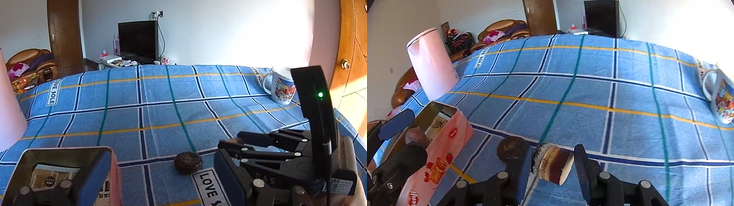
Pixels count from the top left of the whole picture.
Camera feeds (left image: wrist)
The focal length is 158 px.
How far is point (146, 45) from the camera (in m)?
1.622
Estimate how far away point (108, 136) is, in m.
0.267
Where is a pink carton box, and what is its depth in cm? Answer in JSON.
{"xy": [114, 204], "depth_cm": 12.8}
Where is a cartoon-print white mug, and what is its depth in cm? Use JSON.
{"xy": [282, 87], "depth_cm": 34.8}
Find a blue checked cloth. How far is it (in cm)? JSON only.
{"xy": [166, 114], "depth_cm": 33.0}
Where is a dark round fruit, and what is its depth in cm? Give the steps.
Position in the image: (188, 163)
Endpoints: (174, 165), (202, 160)
Apparent size = √((202 - 174)² + (165 - 160)²) = 28 px
Actual size ≈ 3.7 cm
Distance from the camera = focal length × actual size / apparent size = 158 × 3.7 / 28 = 20.9 cm
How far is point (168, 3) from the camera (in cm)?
137.9
